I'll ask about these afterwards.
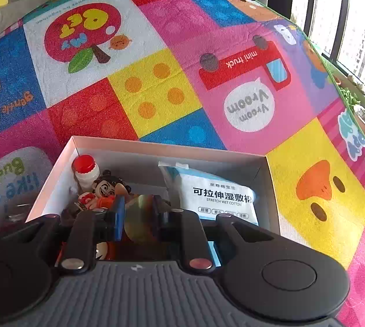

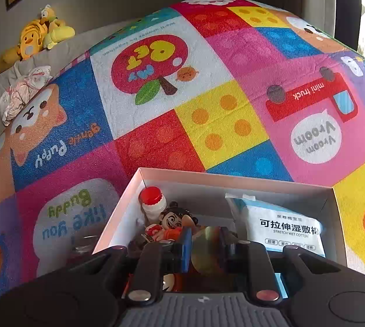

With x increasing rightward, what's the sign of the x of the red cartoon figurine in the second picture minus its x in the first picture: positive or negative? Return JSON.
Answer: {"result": "positive"}
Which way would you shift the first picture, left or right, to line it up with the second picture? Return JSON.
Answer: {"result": "right"}
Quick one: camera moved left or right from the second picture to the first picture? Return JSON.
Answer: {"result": "right"}
